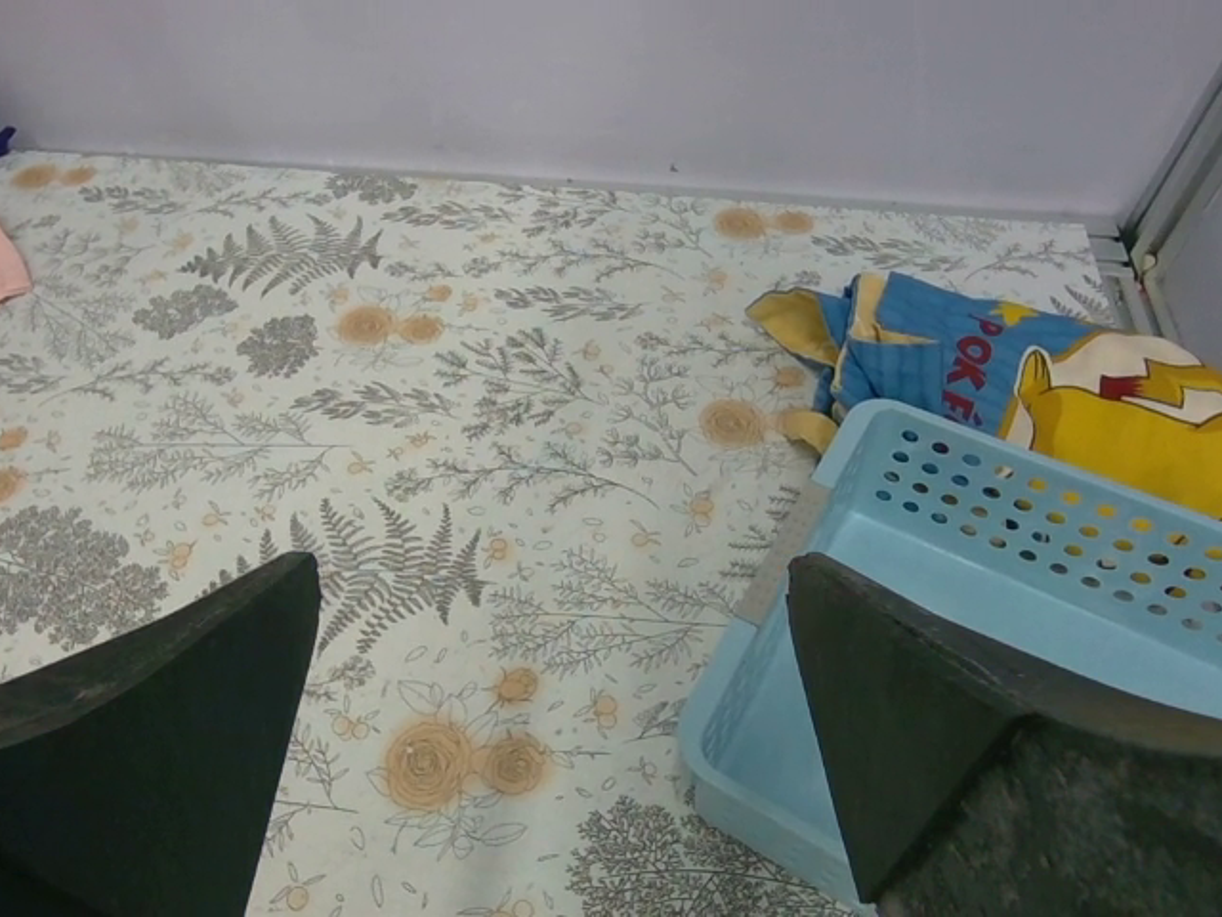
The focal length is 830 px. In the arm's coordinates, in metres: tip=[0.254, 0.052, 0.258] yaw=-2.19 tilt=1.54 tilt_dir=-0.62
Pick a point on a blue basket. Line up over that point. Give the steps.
Blue basket: at (1180, 610)
Going straight down, the gripper lands at: (591, 879)
Offset right in the image ≈ 0.278 m
Offset up in the image ≈ 0.105 m
Image right, in the arm's axes = (cos(yaw), sin(yaw)) = (cos(-2.19), sin(-2.19)) = (-0.580, -0.814)
Image up, in the arm's axes = (-sin(yaw), cos(yaw)) = (0.814, -0.580)
Move = offset right × image right + offset up × image up = 0.278 × (-0.580, -0.814) + 0.105 × (0.814, -0.580) = (-0.076, -0.287) m
Goal = tip + move = (0.254, 0.052) + (-0.076, -0.287) = (0.178, -0.235) m
Length of the move = √((-0.076)² + (-0.287)²) = 0.297 m
Already lined up (within 0.02 m)? 0.297 ≥ 0.02, so no
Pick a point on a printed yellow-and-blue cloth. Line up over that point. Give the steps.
Printed yellow-and-blue cloth: at (1091, 392)
Going straight down, the gripper lands at: (591, 879)
Offset right in the image ≈ 0.287 m
Offset up in the image ≈ 0.239 m
Image right, in the arm's axes = (cos(yaw), sin(yaw)) = (cos(-2.19), sin(-2.19)) = (-0.580, -0.814)
Image up, in the arm's axes = (-sin(yaw), cos(yaw)) = (0.814, -0.580)
Move = offset right × image right + offset up × image up = 0.287 × (-0.580, -0.814) + 0.239 × (0.814, -0.580) = (0.028, -0.372) m
Goal = tip + move = (0.254, 0.052) + (0.028, -0.372) = (0.282, -0.320) m
Length of the move = √(0.028² + (-0.372)²) = 0.373 m
Already lined up (within 0.02 m)? 0.373 ≥ 0.02, so no
